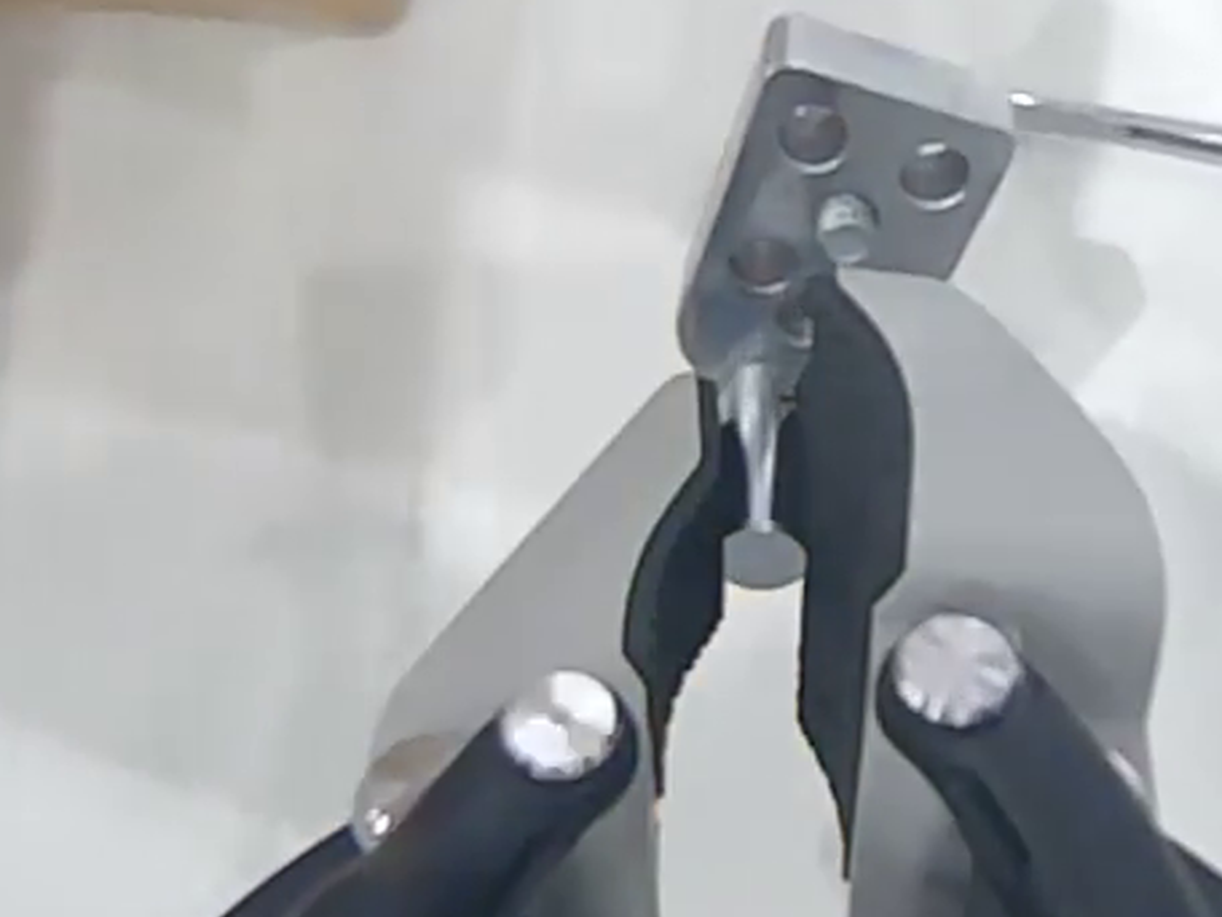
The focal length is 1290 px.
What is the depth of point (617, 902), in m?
0.09
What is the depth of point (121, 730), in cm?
25.3
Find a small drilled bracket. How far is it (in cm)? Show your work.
Position in the image: (877, 135)
Edges: (715, 180), (955, 265)
Span in pixels = sqrt((955 - 715)^2 + (265 - 180)^2) = 255 px
True span: about 2.6 cm
Distance = focal length * true span / span in pixels = 1290 * 2.6 / 255 = 13.2 cm
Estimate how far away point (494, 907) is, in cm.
7.7
